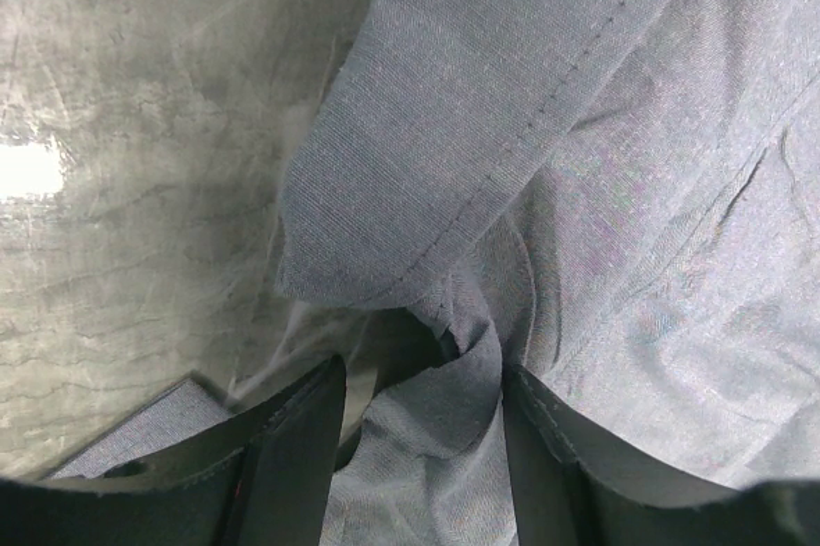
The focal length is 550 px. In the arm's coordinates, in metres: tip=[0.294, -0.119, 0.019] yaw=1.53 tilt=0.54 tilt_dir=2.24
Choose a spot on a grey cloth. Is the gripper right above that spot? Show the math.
Grey cloth: pixel (616, 178)
Spot straight below the gripper: (421, 372)
Error right in the picture ≈ 0.051 m
Error up in the picture ≈ 0.050 m
Picture right, in the arm's axes = (cos(yaw), sin(yaw)) = (cos(1.53), sin(1.53)) = (0.041, 0.999)
Picture up, in the arm's axes = (-sin(yaw), cos(yaw)) = (-0.999, 0.041)
Move = error right × picture right + error up × picture up = 0.051 × (0.041, 0.999) + 0.050 × (-0.999, 0.041) = (-0.048, 0.053) m
Goal = tip + move = (0.294, -0.119) + (-0.048, 0.053) = (0.246, -0.066) m
Distance to move = √((-0.048)² + 0.053²) = 0.072 m
Lined up (within 0.02 m)? 0.072 ≥ 0.02, so no
